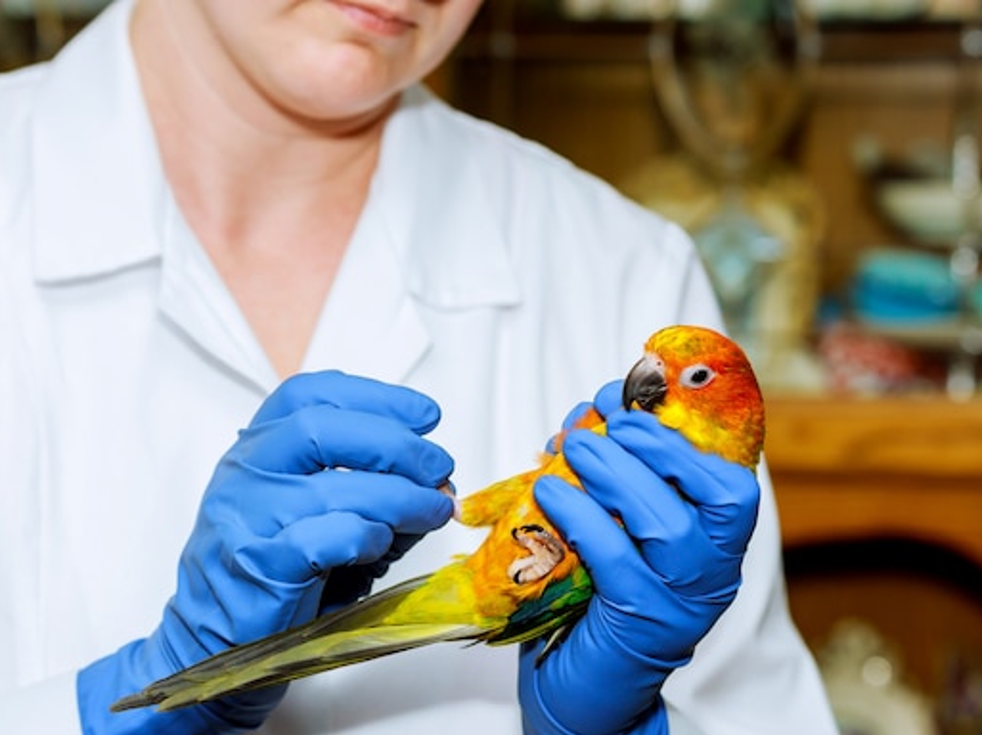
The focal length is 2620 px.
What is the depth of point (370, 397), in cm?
98.5
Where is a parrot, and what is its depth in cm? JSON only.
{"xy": [513, 544], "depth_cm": 94.8}
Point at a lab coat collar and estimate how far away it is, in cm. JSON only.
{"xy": [134, 188], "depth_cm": 111.3}
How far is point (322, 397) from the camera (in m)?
0.98
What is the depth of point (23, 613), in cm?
106.3
